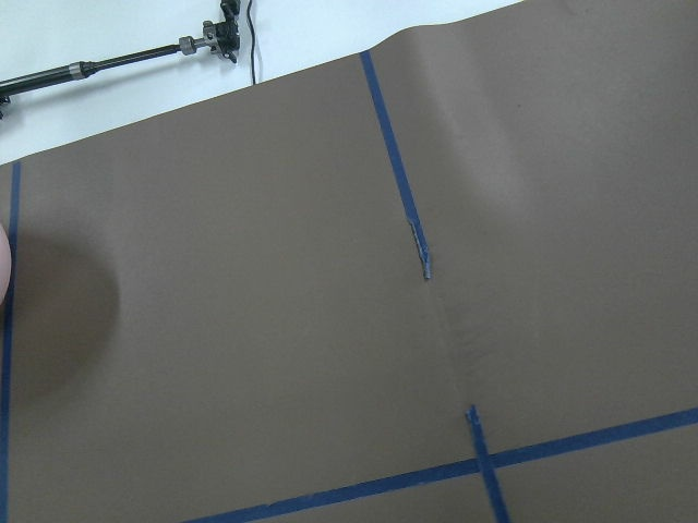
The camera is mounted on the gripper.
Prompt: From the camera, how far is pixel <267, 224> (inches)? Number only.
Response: 18.4

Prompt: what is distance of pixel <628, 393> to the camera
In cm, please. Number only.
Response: 36.4

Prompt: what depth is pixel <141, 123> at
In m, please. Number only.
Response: 0.538

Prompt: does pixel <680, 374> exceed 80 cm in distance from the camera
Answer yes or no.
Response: No.

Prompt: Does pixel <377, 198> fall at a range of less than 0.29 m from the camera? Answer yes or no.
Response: No.

